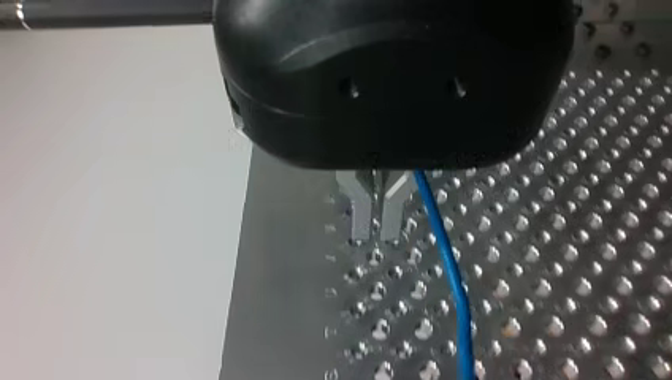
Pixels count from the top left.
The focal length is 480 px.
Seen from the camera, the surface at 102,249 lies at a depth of 0.27 m.
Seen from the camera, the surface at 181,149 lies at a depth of 0.32 m.
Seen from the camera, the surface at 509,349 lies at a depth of 0.22 m.
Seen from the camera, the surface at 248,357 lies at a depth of 0.22 m.
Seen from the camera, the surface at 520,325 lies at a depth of 0.22 m.
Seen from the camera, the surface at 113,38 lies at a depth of 0.41 m.
